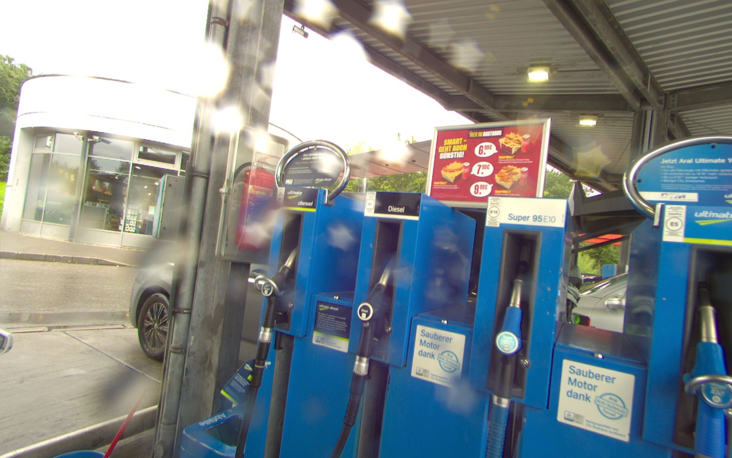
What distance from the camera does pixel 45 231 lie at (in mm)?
13166

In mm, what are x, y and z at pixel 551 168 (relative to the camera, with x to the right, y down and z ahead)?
(609, -224, 1246)

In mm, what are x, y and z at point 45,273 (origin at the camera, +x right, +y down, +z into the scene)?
(-6597, 671, 7699)

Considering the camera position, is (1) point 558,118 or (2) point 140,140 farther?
(2) point 140,140

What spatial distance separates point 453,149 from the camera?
1488mm

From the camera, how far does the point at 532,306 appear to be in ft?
7.25

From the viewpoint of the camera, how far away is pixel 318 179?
4.12 ft

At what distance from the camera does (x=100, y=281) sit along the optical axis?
767 cm

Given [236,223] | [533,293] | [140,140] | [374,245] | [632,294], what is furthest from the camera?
[140,140]

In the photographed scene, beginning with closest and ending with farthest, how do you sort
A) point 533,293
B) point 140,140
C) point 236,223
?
1. point 236,223
2. point 533,293
3. point 140,140

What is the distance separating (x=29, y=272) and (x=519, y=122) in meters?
9.64

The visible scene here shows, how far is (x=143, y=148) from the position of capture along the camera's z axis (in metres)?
14.3

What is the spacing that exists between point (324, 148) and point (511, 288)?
1462 millimetres

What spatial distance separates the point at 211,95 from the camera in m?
2.02

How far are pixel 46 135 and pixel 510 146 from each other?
1773 centimetres

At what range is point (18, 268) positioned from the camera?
780cm

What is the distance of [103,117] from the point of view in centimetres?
1259

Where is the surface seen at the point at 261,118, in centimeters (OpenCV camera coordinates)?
(-55, -61, 196)

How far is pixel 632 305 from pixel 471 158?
2.54 ft

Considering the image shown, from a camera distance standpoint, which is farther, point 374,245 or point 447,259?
point 374,245

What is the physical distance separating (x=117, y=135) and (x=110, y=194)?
6.21 metres

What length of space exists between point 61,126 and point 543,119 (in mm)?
16130
